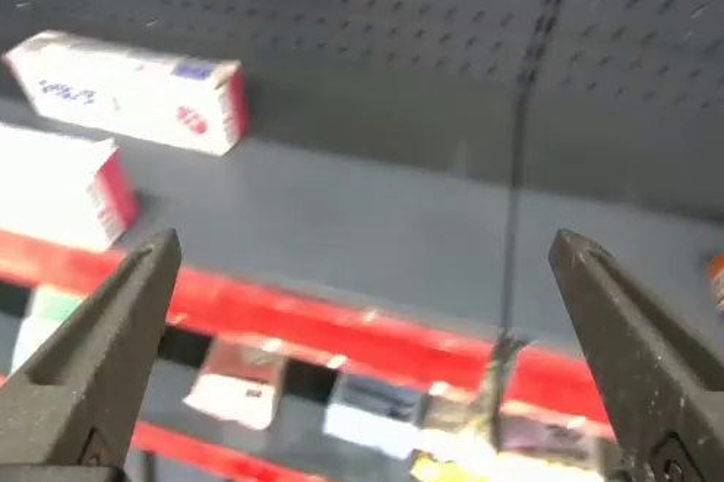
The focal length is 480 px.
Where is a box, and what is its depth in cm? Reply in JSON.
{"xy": [160, 97], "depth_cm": 37.4}
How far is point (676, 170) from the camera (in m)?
0.394
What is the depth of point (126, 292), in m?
0.109
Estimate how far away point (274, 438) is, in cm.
69.5
